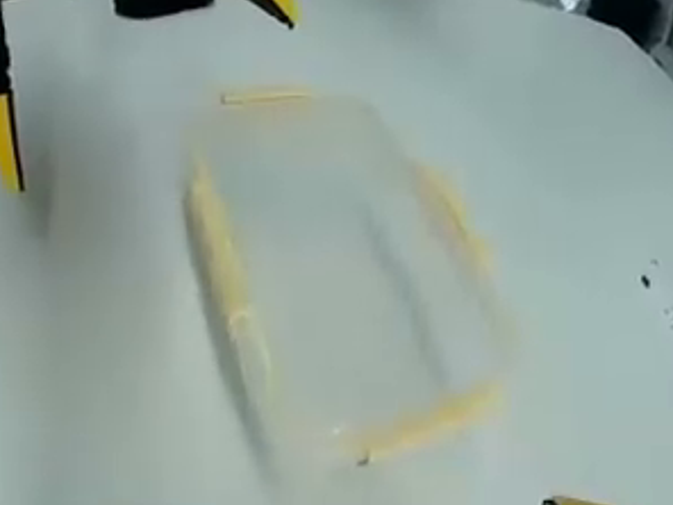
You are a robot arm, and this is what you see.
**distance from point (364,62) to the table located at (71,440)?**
39.2 cm

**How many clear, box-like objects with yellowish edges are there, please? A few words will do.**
Just one

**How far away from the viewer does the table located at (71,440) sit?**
18.5 cm

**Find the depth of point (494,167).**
38.2 cm

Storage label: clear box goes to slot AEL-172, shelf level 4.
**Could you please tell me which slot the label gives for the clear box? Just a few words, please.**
Slot AEL-172

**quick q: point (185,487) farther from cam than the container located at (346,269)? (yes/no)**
no

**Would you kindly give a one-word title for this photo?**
Transparency

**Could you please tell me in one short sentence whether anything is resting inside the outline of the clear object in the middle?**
No, nothing appears to be resting inside it.

